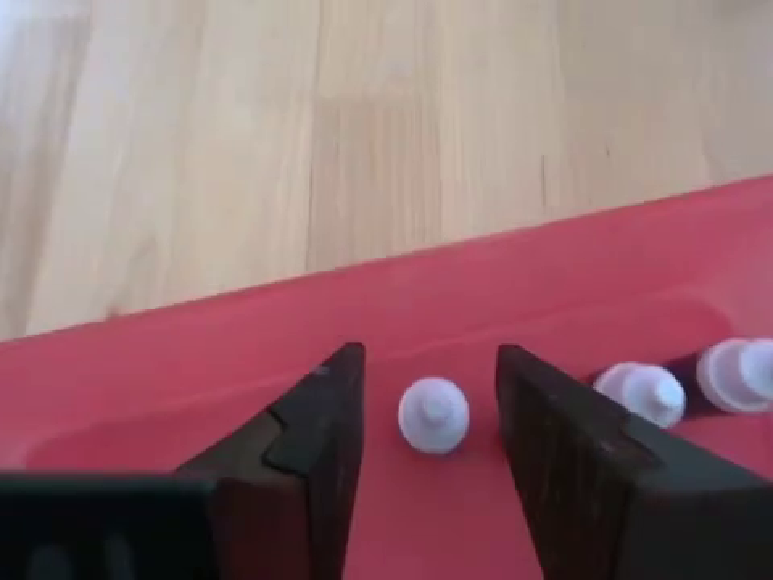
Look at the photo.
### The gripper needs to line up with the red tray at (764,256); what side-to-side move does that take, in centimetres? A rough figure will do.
10 to the right

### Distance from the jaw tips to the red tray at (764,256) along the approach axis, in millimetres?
45

